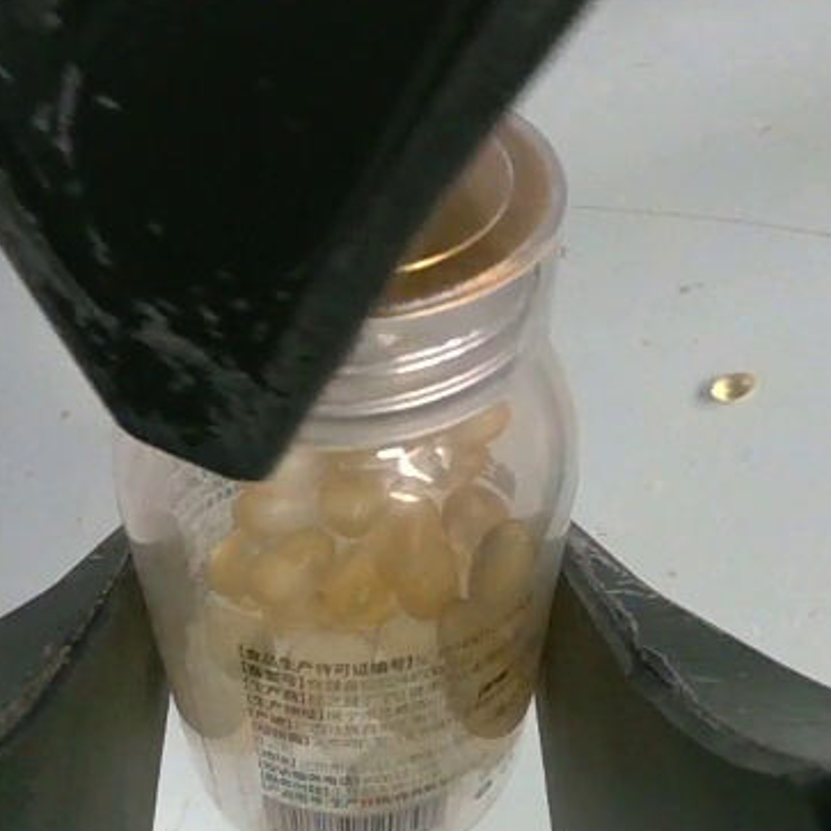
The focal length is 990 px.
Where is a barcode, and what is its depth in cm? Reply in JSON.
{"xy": [323, 829], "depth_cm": 11.7}
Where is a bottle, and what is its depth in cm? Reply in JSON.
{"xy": [351, 578], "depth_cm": 10.1}
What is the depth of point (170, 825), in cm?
39.0
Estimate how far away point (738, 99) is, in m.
0.390
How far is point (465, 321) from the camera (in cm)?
8.6
